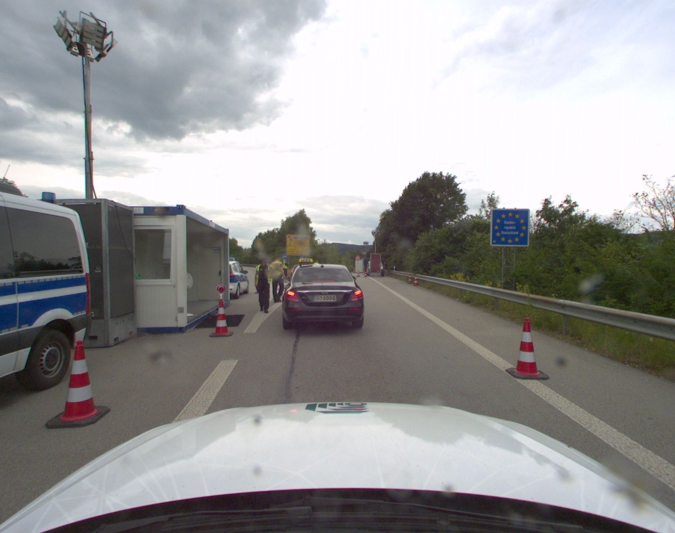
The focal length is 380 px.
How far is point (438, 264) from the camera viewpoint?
84.4 feet

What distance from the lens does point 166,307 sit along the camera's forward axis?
8.27 m

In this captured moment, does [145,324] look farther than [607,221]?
No

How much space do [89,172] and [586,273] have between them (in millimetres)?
13183

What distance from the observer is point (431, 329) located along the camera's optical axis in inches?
339

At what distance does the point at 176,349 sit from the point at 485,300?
10.3m

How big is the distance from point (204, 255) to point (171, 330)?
6.30m

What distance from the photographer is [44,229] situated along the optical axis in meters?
4.80

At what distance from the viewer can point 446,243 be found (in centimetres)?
2626

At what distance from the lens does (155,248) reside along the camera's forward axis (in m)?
13.1

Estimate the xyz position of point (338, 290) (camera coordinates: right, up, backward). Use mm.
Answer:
(13, -495, -7780)

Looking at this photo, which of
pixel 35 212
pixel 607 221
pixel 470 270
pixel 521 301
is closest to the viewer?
pixel 35 212

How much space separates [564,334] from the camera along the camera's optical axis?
7980 millimetres

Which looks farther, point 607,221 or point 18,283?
point 607,221

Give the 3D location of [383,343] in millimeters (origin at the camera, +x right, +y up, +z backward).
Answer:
(838, -1414, -7022)

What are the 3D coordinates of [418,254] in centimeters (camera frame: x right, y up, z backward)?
(596, 91, -2799)

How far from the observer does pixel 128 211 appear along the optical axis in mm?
7829

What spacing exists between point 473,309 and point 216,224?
28.2 feet

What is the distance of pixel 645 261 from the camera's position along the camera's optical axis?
29.3ft

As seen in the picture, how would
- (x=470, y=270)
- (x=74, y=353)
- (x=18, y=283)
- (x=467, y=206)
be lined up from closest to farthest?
(x=74, y=353), (x=18, y=283), (x=470, y=270), (x=467, y=206)

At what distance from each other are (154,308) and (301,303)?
3356 mm

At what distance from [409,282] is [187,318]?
21795mm

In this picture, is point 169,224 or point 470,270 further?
point 470,270
